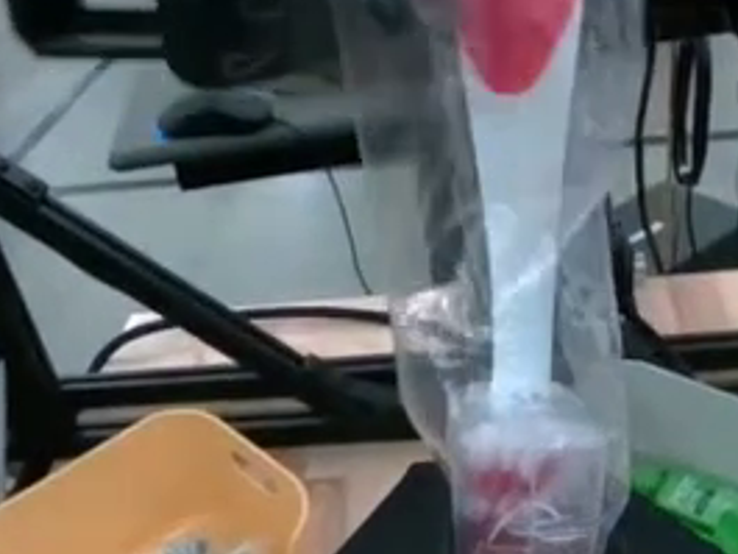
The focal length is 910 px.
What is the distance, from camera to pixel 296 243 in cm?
268.4

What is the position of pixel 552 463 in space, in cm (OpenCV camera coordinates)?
(1.8, 1.9, 8.8)

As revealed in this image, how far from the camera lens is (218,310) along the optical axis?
0.580 m

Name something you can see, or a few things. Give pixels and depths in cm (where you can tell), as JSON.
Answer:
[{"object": "yellow bin", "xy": [82, 541], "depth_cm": 52.0}, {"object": "red-and-white toothbrush", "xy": [508, 179]}]

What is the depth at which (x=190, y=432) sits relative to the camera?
53.9cm

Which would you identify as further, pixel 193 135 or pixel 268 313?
pixel 193 135

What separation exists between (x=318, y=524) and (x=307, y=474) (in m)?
0.049

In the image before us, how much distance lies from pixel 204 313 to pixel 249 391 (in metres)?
0.096

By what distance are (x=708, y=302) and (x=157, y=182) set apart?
8.981 ft

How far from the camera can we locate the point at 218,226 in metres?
2.851

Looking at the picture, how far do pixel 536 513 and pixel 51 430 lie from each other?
603mm

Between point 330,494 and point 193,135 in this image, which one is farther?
point 193,135

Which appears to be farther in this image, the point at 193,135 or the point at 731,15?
the point at 193,135

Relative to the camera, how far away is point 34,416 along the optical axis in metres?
0.624

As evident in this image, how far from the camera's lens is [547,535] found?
0.088 metres

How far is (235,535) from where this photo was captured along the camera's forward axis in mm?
541

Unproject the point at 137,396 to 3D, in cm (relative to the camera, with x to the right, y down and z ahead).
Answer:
(-16.9, 8.9, 66.9)

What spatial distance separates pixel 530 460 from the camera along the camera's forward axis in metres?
0.088
